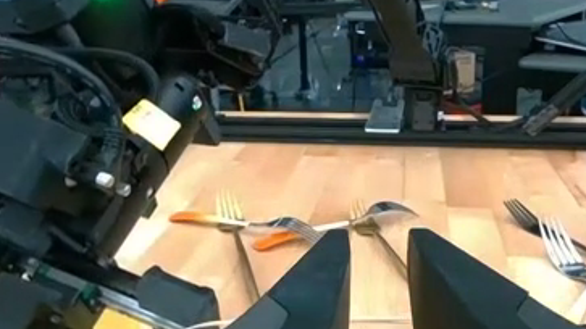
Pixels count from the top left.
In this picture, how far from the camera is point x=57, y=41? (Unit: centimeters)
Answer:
23.7 cm
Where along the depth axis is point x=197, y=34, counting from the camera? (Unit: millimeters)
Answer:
294 mm
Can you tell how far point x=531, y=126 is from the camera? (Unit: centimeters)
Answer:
70.6 cm
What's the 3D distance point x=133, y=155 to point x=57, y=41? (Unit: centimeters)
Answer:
6.0 cm
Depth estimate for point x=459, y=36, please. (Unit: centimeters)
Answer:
106.1 cm
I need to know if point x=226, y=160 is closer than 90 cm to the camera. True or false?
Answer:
true
